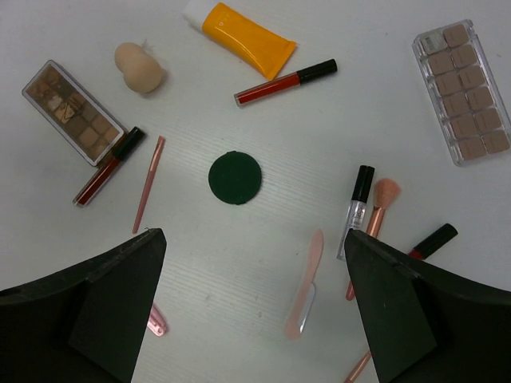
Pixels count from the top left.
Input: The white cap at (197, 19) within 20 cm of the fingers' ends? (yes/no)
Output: no
